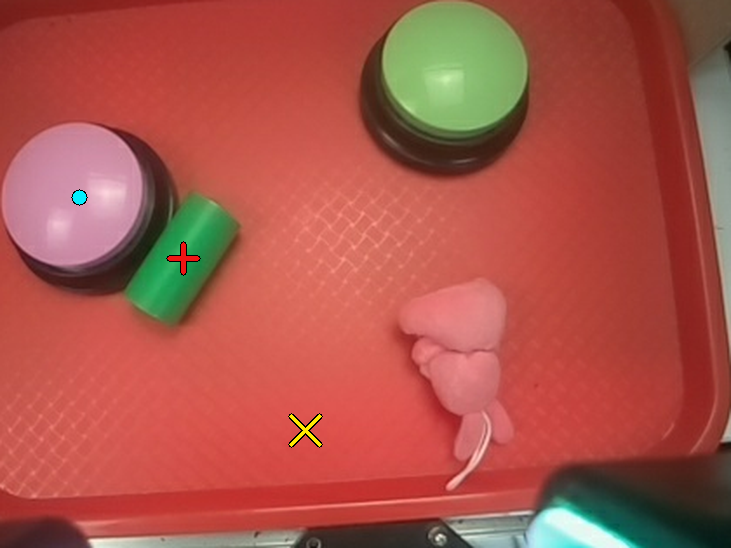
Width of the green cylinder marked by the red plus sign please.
Maybe 1.1 in.
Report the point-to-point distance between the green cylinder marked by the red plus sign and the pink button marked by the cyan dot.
Approximately 2.2 in.
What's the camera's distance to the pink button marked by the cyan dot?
Roughly 10.3 in.
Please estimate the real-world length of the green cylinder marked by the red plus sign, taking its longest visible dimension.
About 2.4 in, I think.
